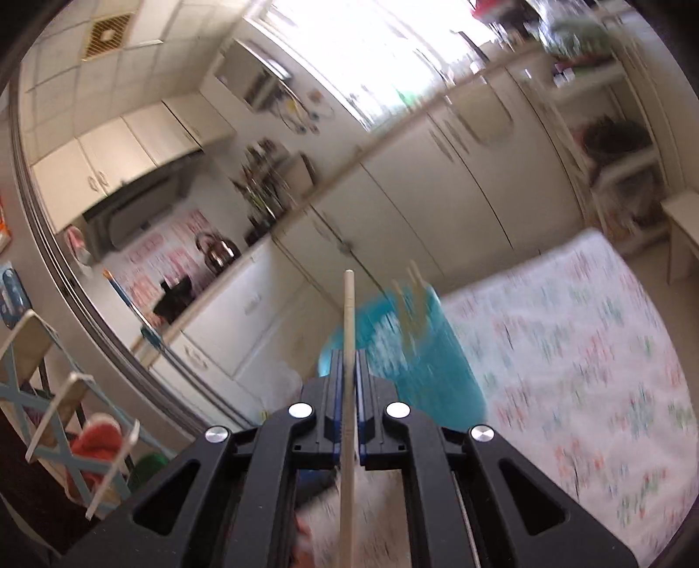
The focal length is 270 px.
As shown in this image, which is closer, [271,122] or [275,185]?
[271,122]

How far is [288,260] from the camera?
159.0 centimetres

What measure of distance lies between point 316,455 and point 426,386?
151 mm

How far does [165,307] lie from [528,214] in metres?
1.759

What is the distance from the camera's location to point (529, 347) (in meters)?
0.268

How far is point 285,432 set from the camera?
0.068m

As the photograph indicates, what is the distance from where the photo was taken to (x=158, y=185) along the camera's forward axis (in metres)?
1.230

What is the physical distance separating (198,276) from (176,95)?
60.37 inches

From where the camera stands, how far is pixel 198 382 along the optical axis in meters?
0.723

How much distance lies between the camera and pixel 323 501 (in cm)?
27.6

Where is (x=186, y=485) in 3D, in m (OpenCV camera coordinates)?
(-0.045, 0.053, 0.049)

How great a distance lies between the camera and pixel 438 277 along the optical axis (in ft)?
4.177

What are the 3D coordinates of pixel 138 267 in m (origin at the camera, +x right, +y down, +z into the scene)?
(-1.375, -0.167, 1.345)

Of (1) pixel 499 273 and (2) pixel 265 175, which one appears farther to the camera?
(2) pixel 265 175

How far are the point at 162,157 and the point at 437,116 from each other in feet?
5.204

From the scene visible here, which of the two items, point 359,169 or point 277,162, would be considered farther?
point 277,162

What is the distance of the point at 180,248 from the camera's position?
5.247 ft

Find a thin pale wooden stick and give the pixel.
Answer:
(348,306)

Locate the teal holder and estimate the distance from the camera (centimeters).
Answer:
(420, 350), 18.7 centimeters
